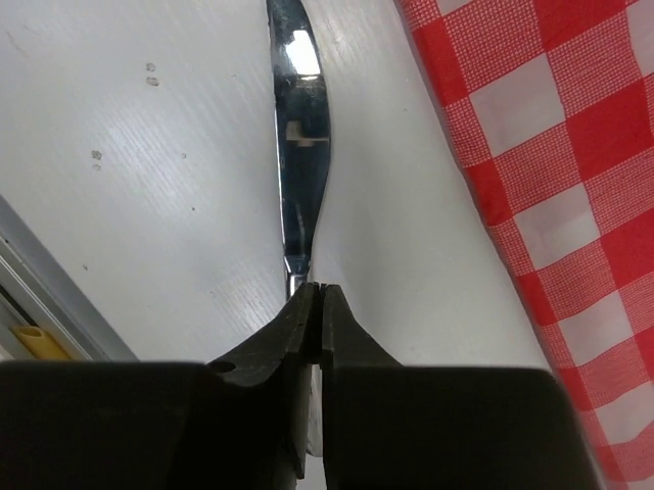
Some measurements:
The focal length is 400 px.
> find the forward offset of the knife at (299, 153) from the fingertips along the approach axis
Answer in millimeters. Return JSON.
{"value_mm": 51}
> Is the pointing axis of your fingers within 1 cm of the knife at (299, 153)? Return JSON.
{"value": false}
